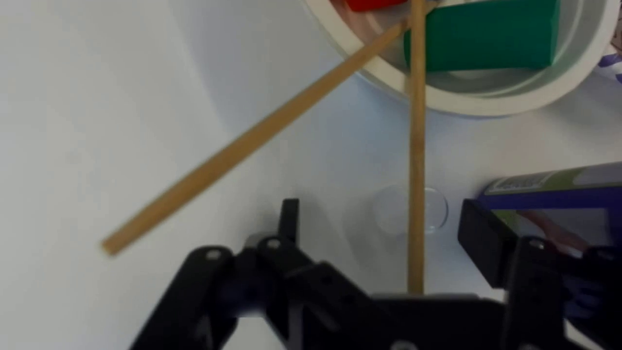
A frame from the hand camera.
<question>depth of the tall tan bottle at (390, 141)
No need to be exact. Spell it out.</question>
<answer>Not in the image</answer>
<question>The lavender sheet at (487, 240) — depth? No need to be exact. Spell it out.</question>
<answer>No lavender sheet in view</answer>
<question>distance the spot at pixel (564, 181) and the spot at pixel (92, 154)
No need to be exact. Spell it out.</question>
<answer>Two hundred seven millimetres</answer>
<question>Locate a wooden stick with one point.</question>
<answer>(416, 146)</answer>
